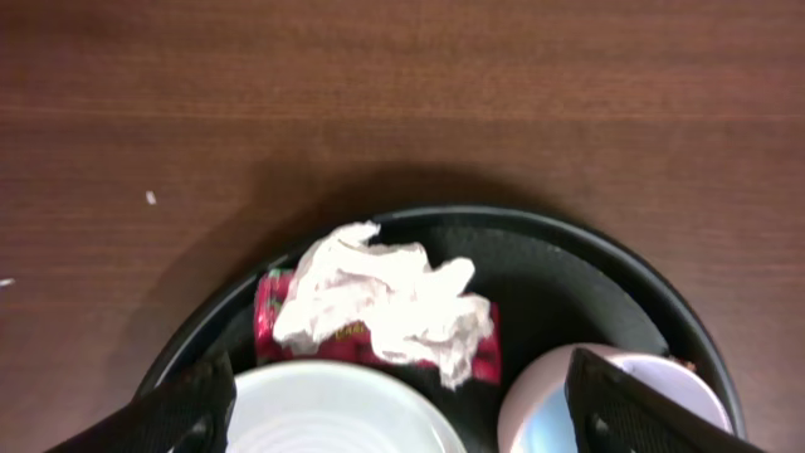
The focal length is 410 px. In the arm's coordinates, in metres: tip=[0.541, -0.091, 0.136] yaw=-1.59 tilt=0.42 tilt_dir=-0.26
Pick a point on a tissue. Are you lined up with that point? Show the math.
Tissue: pixel (377, 296)
Spot straight below the gripper: (378, 285)
Gap right in the image ≈ 0.000 m
Gap up in the image ≈ -0.006 m
Image right, in the arm's axes = (cos(yaw), sin(yaw)) = (cos(-1.59), sin(-1.59)) = (-0.019, -1.000)
Image up, in the arm's axes = (-sin(yaw), cos(yaw)) = (1.000, -0.019)
Move = gap right * image right + gap up * image up = 0.000 * (-0.019, -1.000) + (-0.006) * (1.000, -0.019) = (-0.006, 0.000) m
Goal = tip + move = (0.541, -0.091) + (-0.006, 0.000) = (0.535, -0.091) m
Length of the move = sqrt((-0.006)^2 + 0.000^2) = 0.006 m
Lined up (within 0.02 m)? 0.006 < 0.02, so yes
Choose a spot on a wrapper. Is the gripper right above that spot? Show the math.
Wrapper: pixel (268, 321)
Spot straight below the gripper: (378, 285)
Gap right in the image ≈ -0.056 m
Gap up in the image ≈ -0.020 m
Image right, in the arm's axes = (cos(yaw), sin(yaw)) = (cos(-1.59), sin(-1.59)) = (-0.019, -1.000)
Image up, in the arm's axes = (-sin(yaw), cos(yaw)) = (1.000, -0.019)
Move = gap right * image right + gap up * image up = -0.056 * (-0.019, -1.000) + (-0.020) * (1.000, -0.019) = (-0.019, 0.056) m
Goal = tip + move = (0.541, -0.091) + (-0.019, 0.056) = (0.522, -0.035) m
Length of the move = sqrt((-0.019)^2 + 0.056^2) = 0.059 m
Lined up (within 0.02 m)? 0.059 >= 0.02, so no
